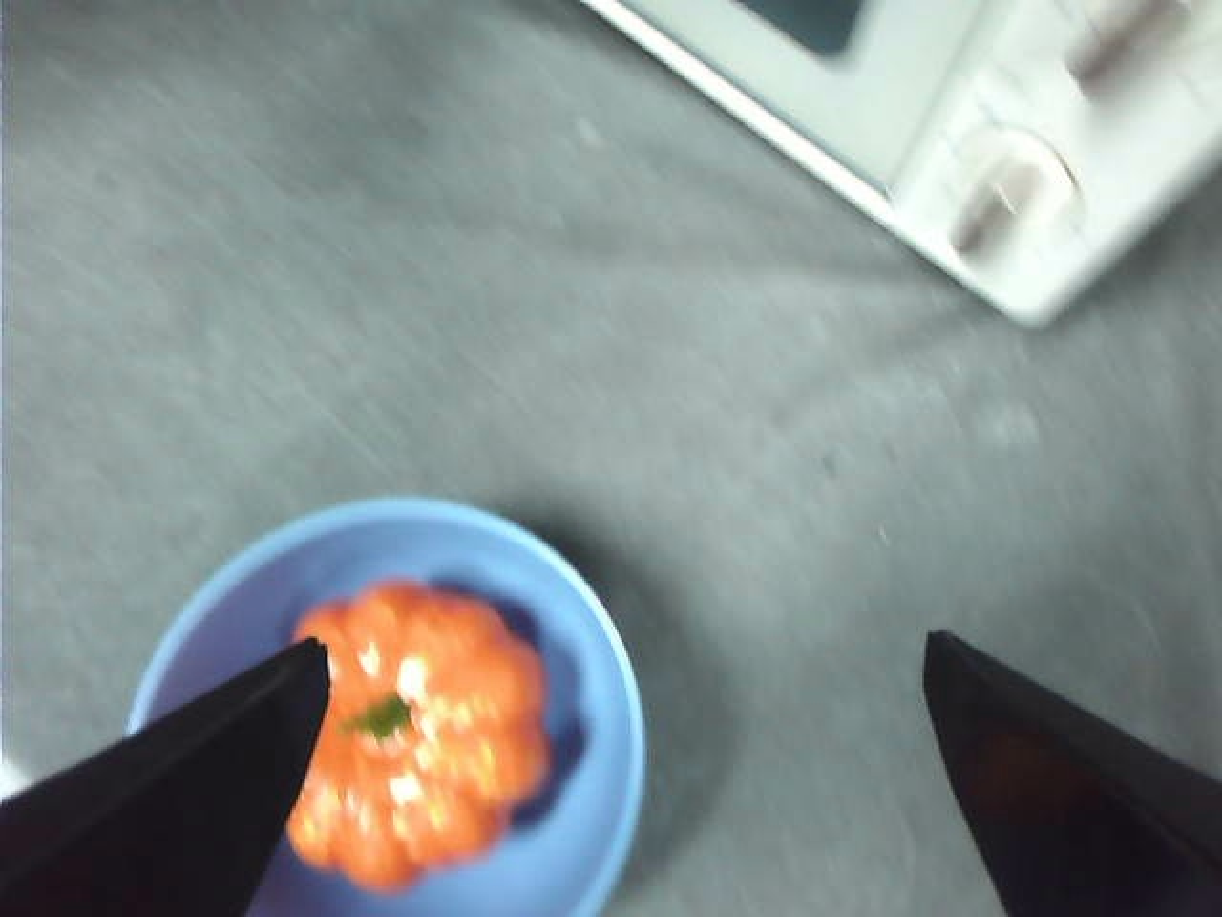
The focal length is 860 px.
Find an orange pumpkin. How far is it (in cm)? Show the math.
Pixel: (430, 746)
Edge pixels: (413, 879), (428, 589)
Size in the image = √((428 − 413)² + (879 − 589)²) = 290 px
Physical size ≈ 7.5 cm
Distance = focal length × physical size ÷ size in the image = 860 × 7.5 ÷ 290 = 22.2 cm
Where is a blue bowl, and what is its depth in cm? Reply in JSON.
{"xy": [558, 864], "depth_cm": 24.7}
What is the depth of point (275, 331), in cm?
32.1
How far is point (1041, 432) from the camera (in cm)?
31.7
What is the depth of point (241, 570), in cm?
24.4
